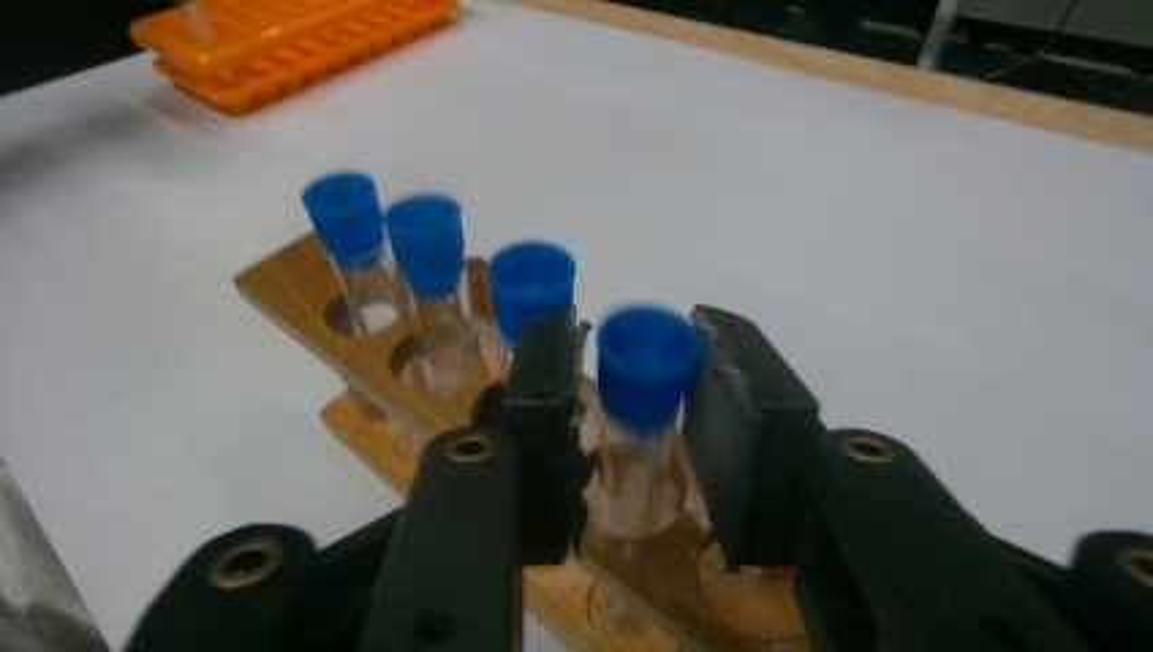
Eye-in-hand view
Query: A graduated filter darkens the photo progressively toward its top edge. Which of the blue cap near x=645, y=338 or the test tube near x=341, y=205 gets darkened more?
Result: the test tube
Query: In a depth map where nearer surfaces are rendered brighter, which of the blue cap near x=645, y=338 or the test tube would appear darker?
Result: the test tube
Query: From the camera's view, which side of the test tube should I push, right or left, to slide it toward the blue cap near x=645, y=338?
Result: left
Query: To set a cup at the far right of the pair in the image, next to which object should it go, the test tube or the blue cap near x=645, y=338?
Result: the blue cap
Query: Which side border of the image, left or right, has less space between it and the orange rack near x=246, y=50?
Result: left
